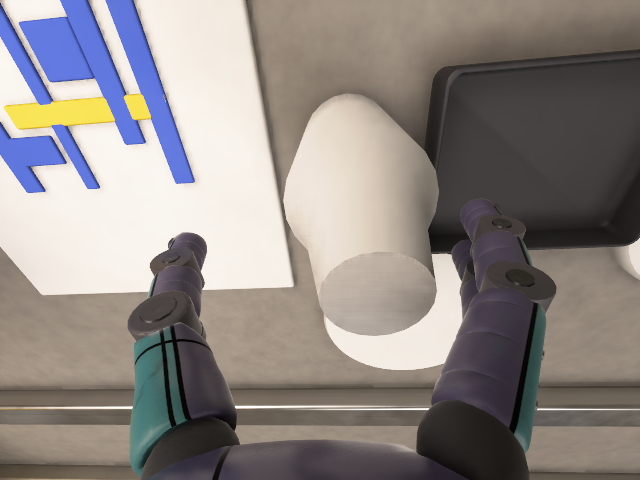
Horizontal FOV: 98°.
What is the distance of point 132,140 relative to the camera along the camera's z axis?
0.188 meters

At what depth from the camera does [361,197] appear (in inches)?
2.90

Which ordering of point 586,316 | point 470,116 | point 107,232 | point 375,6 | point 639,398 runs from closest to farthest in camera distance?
point 375,6, point 470,116, point 107,232, point 586,316, point 639,398

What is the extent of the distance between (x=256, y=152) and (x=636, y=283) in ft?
1.153

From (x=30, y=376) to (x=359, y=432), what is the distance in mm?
475

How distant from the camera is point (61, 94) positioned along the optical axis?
0.580 ft

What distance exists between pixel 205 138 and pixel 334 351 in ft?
0.847

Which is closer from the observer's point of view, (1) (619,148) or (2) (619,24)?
(2) (619,24)

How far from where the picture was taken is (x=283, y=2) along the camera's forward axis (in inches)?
5.98

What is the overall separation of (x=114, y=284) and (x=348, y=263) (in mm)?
294

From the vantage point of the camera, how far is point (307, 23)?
15.7cm

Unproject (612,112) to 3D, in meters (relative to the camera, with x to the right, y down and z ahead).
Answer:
(0.183, -0.080, 0.173)

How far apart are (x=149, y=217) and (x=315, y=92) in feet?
0.534

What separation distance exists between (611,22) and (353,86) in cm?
14.3

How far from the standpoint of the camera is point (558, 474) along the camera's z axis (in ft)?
1.588

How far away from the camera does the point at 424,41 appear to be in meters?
0.159

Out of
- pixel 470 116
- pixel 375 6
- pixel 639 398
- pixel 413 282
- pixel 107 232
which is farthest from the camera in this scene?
pixel 639 398

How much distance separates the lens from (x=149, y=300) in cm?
6.6

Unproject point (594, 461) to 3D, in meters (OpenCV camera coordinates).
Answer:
(0.458, 0.370, 0.461)

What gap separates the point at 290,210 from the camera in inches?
4.02

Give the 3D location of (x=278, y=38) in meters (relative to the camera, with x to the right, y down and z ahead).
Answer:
(-0.024, -0.117, 0.161)

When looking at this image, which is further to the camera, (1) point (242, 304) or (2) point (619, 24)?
(1) point (242, 304)

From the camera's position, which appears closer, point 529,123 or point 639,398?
point 529,123
